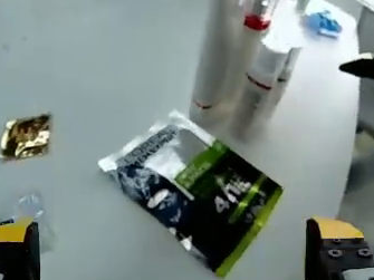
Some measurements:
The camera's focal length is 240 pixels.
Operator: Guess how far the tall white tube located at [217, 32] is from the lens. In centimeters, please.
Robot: Roughly 18.9 centimeters
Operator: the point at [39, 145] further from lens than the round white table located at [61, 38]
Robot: No
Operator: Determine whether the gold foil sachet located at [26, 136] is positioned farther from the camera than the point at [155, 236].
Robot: Yes
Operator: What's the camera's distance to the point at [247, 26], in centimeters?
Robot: Roughly 21.8 centimeters
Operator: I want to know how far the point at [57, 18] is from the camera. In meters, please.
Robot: Roughly 0.435 meters
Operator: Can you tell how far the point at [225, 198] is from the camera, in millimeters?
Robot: Roughly 222 millimeters
